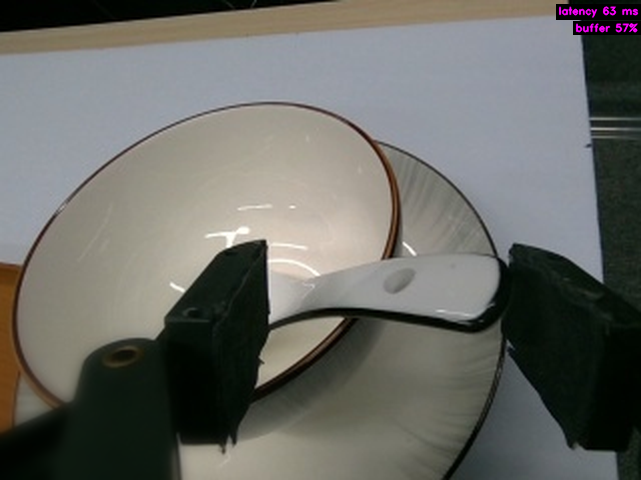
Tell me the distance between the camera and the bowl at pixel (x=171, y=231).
166 millimetres
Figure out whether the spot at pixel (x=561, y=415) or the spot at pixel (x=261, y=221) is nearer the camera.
The spot at pixel (x=561, y=415)
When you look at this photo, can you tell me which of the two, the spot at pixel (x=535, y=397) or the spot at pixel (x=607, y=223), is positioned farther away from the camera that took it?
The spot at pixel (x=607, y=223)
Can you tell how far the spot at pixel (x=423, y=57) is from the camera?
271 millimetres
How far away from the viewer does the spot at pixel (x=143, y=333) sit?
154 millimetres
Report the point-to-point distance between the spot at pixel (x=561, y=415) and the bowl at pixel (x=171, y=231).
139 millimetres
